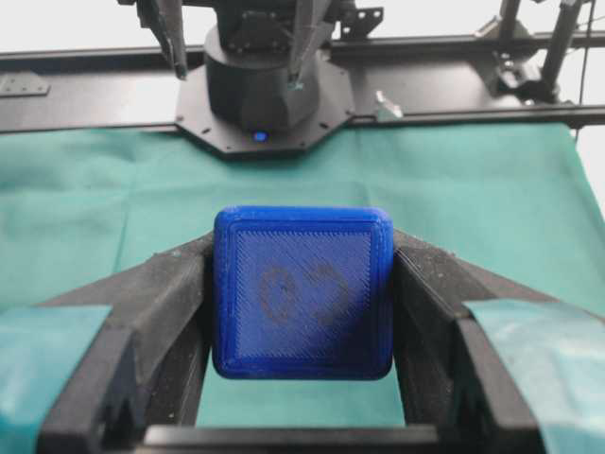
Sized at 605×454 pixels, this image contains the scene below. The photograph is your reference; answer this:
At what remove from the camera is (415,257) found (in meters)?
0.138

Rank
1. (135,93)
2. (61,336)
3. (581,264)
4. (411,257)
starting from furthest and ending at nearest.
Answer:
(135,93) → (581,264) → (411,257) → (61,336)

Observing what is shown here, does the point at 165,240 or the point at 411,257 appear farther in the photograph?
the point at 165,240

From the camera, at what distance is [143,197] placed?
23.80 inches

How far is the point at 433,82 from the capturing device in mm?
737

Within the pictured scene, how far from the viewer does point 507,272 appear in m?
0.533

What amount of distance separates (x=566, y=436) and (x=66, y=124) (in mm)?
689

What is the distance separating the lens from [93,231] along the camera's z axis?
1.884 feet

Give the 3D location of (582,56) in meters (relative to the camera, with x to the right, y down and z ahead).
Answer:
(0.375, -0.215, 0.772)

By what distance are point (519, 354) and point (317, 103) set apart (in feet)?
1.948

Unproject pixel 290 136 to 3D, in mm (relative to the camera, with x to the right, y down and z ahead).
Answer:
(-1, -91, 636)

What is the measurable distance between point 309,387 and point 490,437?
1.279 feet

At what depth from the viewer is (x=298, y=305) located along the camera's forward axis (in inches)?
5.62

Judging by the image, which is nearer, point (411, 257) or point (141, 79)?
point (411, 257)

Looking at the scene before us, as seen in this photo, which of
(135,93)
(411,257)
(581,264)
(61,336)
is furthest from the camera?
(135,93)

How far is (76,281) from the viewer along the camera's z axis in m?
0.535

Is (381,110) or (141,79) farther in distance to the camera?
(141,79)

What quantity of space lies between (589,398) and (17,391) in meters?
0.085

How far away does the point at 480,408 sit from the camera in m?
0.090

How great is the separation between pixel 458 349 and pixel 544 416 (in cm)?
2.1

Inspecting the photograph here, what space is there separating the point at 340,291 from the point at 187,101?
1.877 feet

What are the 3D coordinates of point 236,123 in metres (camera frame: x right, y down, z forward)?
(-0.059, -0.107, 0.647)

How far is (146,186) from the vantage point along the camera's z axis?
614 millimetres
